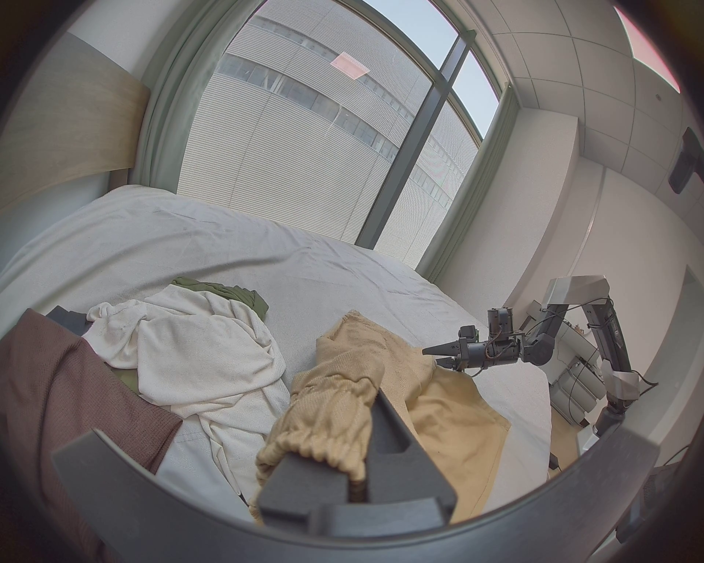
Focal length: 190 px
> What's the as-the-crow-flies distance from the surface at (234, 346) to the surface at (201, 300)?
11.3 cm.
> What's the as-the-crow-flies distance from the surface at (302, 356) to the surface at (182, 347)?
17.6 cm.
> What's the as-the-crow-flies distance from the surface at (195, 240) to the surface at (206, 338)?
39.5 cm.
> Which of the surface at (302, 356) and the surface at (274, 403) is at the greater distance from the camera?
The surface at (302, 356).
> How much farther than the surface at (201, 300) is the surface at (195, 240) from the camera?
17.9 cm.
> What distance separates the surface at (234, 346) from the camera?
19.5 cm.
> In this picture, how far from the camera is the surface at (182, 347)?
15.9 cm.
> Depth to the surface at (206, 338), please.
18.2 cm.
